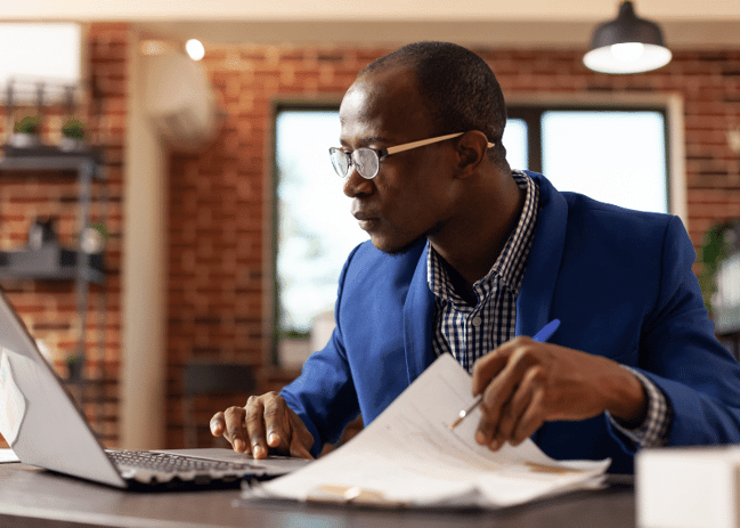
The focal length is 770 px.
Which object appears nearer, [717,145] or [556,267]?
[556,267]

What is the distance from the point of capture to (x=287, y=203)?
514cm

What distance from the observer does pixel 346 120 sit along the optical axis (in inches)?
47.2

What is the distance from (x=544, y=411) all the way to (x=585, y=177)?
4.70 m

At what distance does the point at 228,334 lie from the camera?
5.02 metres

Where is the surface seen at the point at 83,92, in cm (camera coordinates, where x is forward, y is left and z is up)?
(420, 155, 93)

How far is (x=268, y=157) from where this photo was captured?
201 inches

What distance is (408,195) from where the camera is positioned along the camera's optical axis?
3.92ft

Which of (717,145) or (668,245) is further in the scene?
(717,145)

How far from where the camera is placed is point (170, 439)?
4.83m

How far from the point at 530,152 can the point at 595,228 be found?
13.6ft

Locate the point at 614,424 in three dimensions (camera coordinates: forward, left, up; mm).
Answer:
(824, -260, -171)

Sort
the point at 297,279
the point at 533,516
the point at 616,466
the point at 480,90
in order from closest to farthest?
the point at 533,516
the point at 616,466
the point at 480,90
the point at 297,279

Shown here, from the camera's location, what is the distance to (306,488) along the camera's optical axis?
23.7 inches

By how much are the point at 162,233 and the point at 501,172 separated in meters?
4.05

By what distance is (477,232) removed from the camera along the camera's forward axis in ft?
4.07

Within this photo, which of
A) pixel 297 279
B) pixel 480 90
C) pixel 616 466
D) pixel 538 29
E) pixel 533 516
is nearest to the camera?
pixel 533 516

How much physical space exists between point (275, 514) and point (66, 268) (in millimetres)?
3641

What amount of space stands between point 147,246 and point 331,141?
141 centimetres

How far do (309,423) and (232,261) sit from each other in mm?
3973

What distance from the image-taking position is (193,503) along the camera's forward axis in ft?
1.97

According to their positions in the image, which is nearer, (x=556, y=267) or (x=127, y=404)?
(x=556, y=267)

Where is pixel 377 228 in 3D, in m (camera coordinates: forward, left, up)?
(1.20, -0.01, 0.05)
